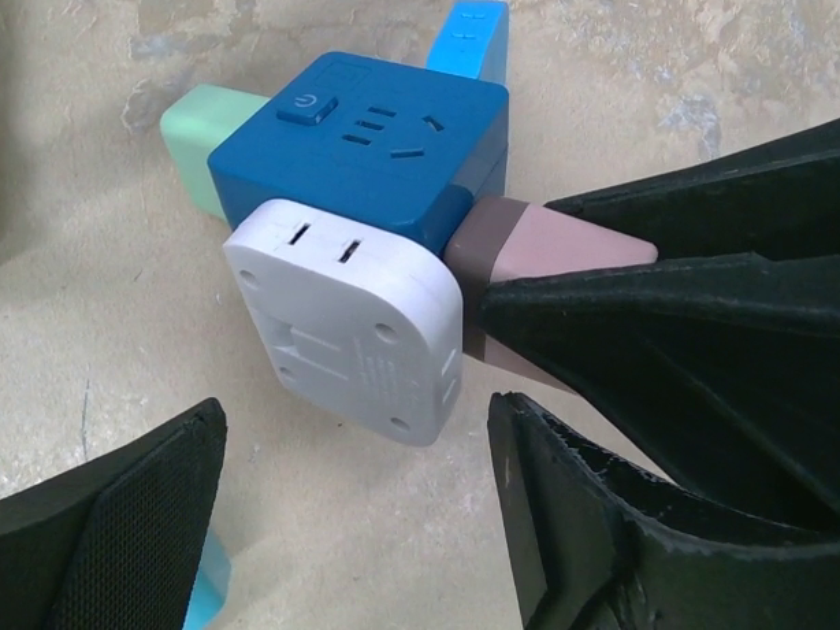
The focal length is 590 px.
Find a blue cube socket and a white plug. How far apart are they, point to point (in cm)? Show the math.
Blue cube socket: pixel (374, 144), depth: about 13.8 cm
White plug: pixel (350, 291), depth: about 11.5 cm
Difference in the image plane: about 3.5 cm
Depth difference = 13.8 - 11.5 = 2.3 cm
Total distance = sqrt(difference in the image plane^2 + depth difference^2) = sqrt(3.5^2 + 2.3^2) = 4.2 cm
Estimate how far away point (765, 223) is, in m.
0.119
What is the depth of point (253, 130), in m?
0.144
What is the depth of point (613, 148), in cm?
25.9
